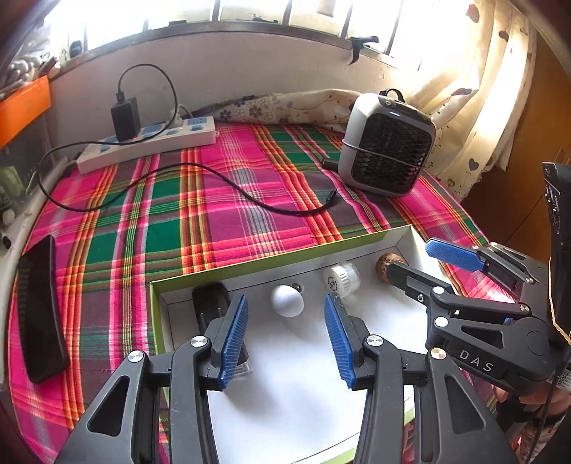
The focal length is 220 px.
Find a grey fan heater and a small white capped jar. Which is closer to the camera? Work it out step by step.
Grey fan heater: at (387, 146), depth ≈ 22.8 cm
Small white capped jar: at (340, 280), depth ≈ 16.0 cm
Comparison: 16.0 < 22.8
Answer: small white capped jar
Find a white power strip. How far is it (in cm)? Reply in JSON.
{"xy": [146, 144], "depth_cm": 26.4}
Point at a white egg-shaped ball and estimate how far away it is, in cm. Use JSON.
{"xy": [286, 300], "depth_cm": 14.7}
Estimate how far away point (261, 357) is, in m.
0.138
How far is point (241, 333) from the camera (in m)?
0.098
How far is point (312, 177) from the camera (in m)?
0.283
